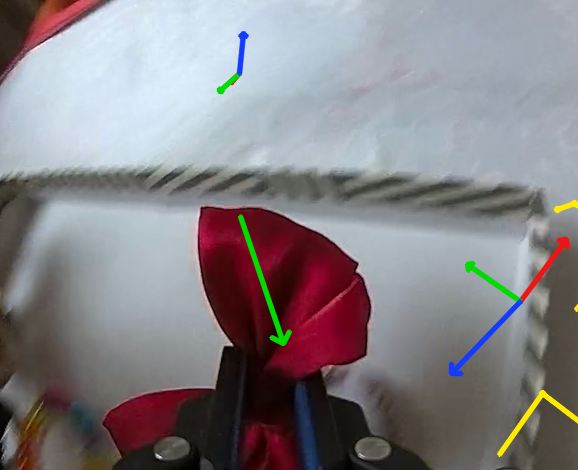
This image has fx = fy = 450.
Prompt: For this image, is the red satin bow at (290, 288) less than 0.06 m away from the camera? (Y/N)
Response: N

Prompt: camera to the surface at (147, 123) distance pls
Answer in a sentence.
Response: The depth at the surface at (147, 123) is 0.25 m.

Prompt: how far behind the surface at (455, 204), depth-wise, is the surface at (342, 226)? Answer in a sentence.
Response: The difference in camera distance, the surface at (342, 226) minus the surface at (455, 204), is 0.04 m.

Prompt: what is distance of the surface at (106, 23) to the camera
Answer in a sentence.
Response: The surface at (106, 23) sits 0.28 m from the camera.

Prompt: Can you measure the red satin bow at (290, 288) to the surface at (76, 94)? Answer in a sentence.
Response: A straight line from the red satin bow at (290, 288) to the surface at (76, 94) would be 0.25 m long.

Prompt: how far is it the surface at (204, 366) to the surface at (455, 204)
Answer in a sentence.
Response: Taking depth into account, the surface at (204, 366) and the surface at (455, 204) are 0.13 m apart.

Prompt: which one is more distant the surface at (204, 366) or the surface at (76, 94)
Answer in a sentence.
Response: From the camera's viewpoint, the farther of the surface at (204, 366) and the surface at (76, 94) is the surface at (76, 94).

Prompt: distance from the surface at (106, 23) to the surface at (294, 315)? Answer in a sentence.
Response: The surface at (294, 315) lies at a distance from the surface at (106, 23) of about 0.27 m.

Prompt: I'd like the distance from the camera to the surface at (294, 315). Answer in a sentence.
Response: Looking through the camera, the surface at (294, 315) is about 0.11 m away.

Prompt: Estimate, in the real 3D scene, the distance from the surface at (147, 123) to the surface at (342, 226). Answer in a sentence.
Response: distance from the surface at (147, 123) to the surface at (342, 226) is roughly 0.14 m

